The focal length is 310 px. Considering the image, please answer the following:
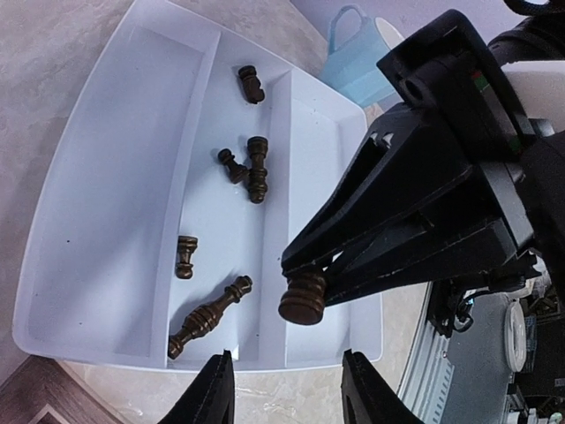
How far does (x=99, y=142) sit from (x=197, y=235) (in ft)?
0.310

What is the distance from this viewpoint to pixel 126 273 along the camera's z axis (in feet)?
0.567

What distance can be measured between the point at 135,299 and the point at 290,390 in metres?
0.139

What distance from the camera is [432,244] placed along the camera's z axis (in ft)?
0.320

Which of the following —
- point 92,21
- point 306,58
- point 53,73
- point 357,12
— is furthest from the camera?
point 306,58

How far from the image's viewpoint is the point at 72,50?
18.2 cm

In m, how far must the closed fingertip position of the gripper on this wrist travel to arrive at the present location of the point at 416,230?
0.066

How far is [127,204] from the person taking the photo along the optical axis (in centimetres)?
18.5

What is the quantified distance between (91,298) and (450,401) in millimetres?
474

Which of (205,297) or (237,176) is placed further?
(237,176)

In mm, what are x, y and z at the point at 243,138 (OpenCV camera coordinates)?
(-35, -63, 261)

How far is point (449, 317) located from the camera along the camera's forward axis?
381 mm

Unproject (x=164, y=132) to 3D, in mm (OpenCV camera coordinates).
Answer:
(-89, -59, 216)

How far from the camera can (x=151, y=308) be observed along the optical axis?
0.575 feet

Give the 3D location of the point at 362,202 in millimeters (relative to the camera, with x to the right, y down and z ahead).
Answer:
(24, -3, 95)

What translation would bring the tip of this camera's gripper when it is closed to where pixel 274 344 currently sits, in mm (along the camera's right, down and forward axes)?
(-8, 40, 108)

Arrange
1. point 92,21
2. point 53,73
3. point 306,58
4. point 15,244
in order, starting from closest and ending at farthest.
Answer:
point 15,244, point 53,73, point 92,21, point 306,58

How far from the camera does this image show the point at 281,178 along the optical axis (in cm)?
24.9

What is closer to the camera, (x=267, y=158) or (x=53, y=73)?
(x=53, y=73)

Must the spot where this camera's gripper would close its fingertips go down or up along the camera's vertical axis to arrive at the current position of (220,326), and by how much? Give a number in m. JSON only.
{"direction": "down", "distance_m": 0.027}

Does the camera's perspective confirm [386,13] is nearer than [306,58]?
No

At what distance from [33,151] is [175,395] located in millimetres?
181

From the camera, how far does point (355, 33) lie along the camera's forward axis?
1.058 ft

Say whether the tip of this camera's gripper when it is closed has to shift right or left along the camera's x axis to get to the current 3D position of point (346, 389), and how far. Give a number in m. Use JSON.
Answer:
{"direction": "right", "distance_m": 0.019}

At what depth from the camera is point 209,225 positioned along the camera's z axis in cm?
21.8

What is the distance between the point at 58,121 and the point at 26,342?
142 millimetres

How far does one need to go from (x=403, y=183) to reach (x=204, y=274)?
155 millimetres
